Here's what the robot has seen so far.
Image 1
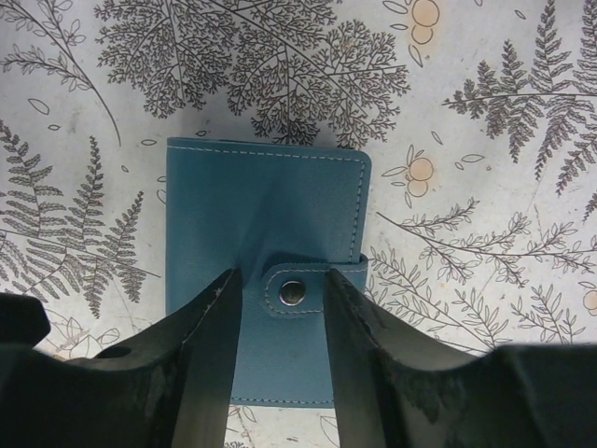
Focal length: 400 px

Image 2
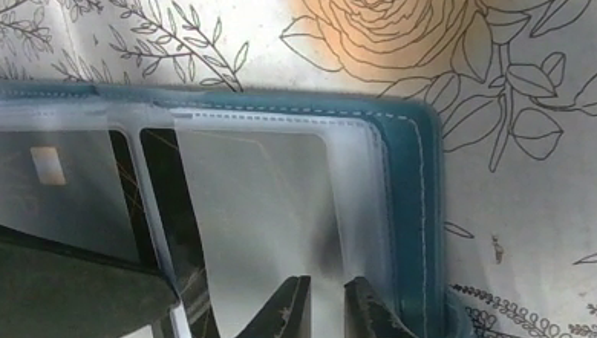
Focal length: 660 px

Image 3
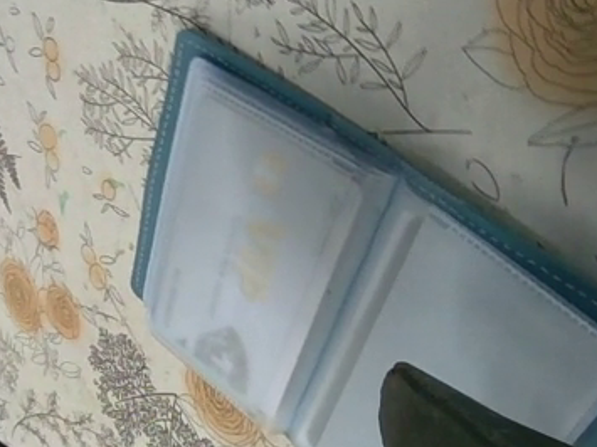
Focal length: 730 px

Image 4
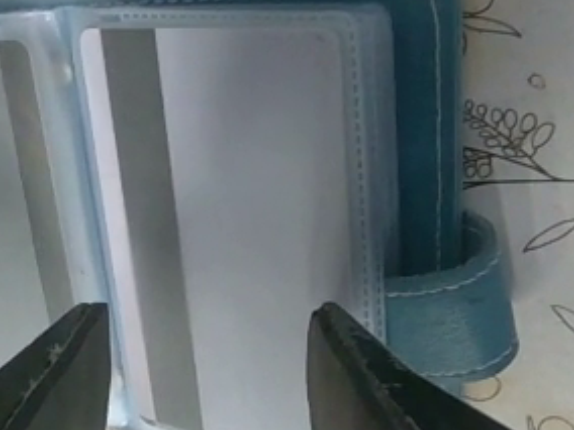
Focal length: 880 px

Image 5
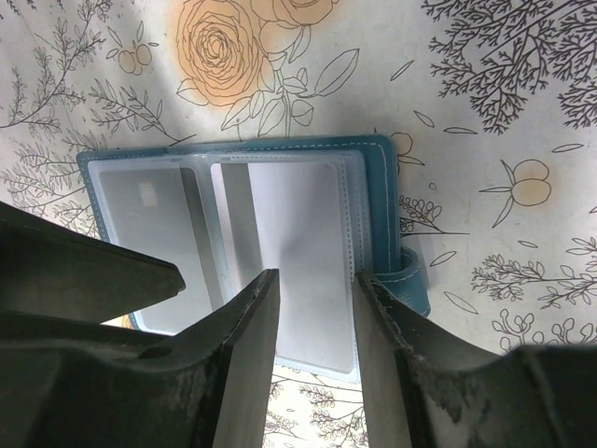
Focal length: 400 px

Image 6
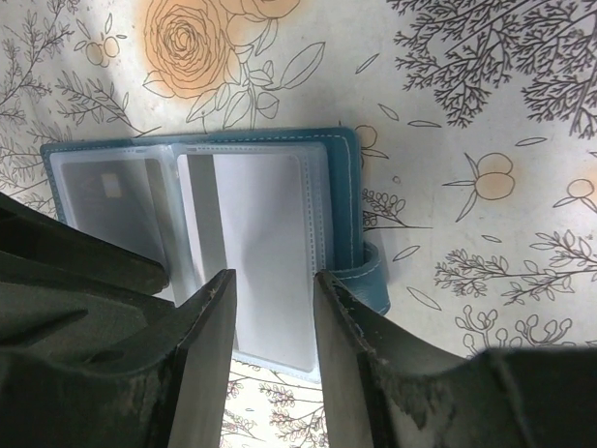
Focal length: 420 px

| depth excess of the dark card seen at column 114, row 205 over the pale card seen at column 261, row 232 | 3cm |
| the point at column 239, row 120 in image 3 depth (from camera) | 20cm |
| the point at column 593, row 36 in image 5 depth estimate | 10cm |
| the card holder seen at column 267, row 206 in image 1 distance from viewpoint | 14cm |
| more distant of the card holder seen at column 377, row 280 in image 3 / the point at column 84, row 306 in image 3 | the point at column 84, row 306 in image 3 |
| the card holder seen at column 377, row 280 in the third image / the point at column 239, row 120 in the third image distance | 6cm |
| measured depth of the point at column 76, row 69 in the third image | 27cm |
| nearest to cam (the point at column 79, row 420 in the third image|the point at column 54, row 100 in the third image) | the point at column 54, row 100 in the third image |
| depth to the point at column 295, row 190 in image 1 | 14cm |
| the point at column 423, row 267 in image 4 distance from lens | 16cm |
